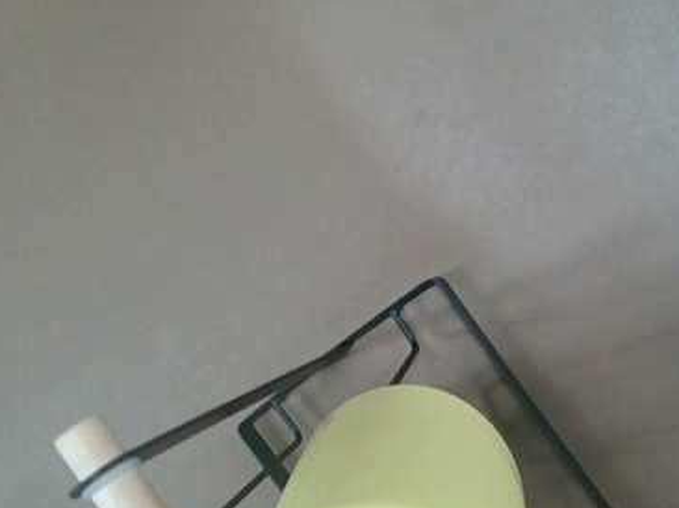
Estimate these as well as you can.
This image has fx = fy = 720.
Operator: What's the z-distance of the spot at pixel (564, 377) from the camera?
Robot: 31.1 centimetres.
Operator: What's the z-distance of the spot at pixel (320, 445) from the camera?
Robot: 18.2 centimetres.
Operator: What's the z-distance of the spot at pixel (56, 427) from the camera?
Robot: 41.1 centimetres.
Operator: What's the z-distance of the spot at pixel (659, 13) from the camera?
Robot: 29.0 centimetres.
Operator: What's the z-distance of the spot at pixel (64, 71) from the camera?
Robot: 39.5 centimetres.
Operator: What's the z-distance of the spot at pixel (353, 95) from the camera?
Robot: 34.0 centimetres.
